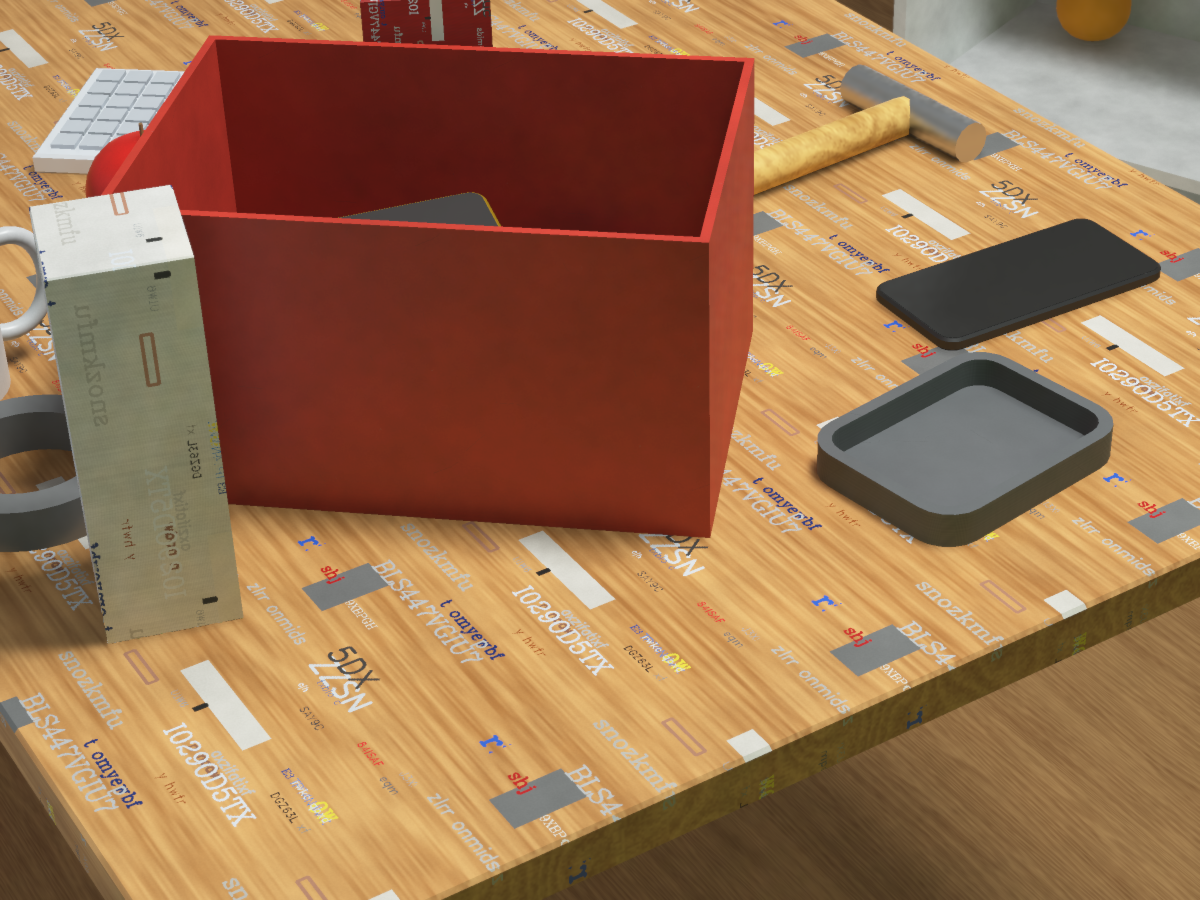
Measured in 3D, the distance from the phone seen at (1017, 283) to pixel (751, 217) is 0.18 m.
Looking through the camera, pixel (505, 215) is about 1.39 m away.
The distance between the camera and the phone seen at (1017, 283) comes out to 1.43 m.
From the lens, the box seen at (139, 410) is about 1.13 m away.
Going straight from the box seen at (139, 410) to the tray seen at (964, 448) covers 0.44 m.
